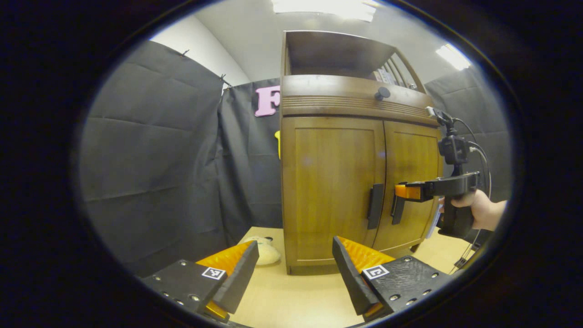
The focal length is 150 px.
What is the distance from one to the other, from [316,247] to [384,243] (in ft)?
0.749

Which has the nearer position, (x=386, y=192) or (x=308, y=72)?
(x=386, y=192)

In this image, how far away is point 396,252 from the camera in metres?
0.322

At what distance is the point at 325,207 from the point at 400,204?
0.209m

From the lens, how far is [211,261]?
84mm

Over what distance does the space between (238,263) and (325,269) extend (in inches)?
18.14

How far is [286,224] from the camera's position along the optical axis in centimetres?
35.5

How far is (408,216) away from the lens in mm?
317

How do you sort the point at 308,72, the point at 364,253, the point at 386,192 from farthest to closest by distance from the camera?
1. the point at 308,72
2. the point at 386,192
3. the point at 364,253

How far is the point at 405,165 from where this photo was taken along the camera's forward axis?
315 millimetres

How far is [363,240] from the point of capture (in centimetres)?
34.2

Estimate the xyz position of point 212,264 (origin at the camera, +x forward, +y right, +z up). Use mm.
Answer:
(79, -63, -90)

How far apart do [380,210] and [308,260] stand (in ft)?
0.897

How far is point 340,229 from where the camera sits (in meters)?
0.346

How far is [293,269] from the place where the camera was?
0.390 meters

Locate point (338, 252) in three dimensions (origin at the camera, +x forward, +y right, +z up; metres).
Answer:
(0.115, 0.047, -0.096)
